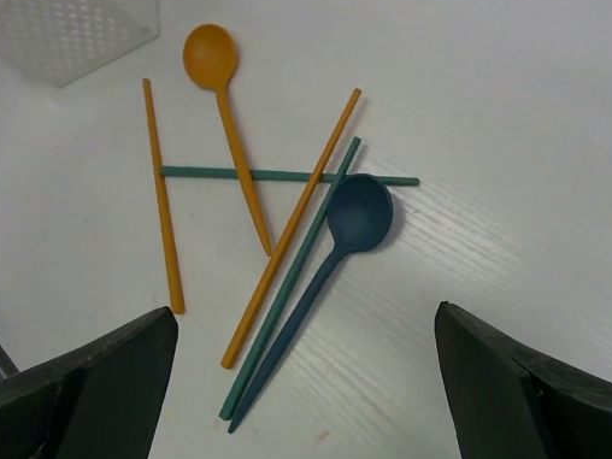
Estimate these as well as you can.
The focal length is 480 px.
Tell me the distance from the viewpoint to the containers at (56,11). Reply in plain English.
The distance between the lens and the containers at (56,11) is 34.3 cm.
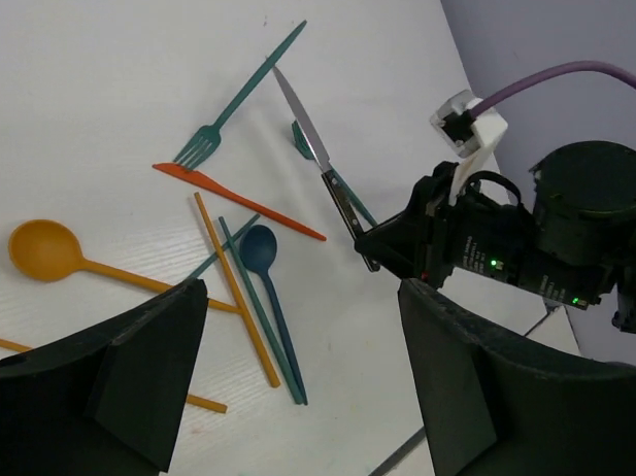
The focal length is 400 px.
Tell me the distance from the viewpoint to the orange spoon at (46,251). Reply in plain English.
The distance between the lens and the orange spoon at (46,251) is 26.9 cm.
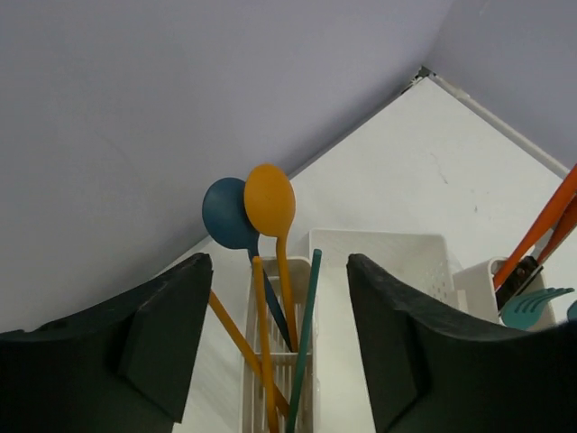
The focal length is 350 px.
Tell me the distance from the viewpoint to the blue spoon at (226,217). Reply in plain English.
The distance between the lens and the blue spoon at (226,217) is 20.3 cm.
